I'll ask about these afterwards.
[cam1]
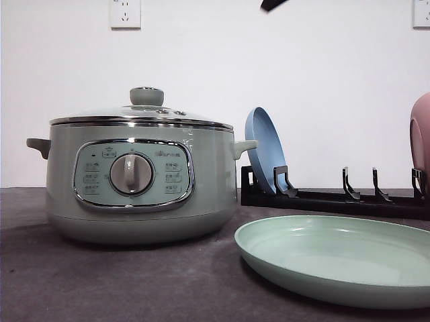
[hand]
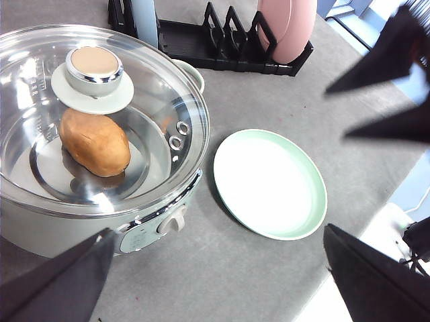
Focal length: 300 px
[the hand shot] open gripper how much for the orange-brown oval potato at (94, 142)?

8.8 cm

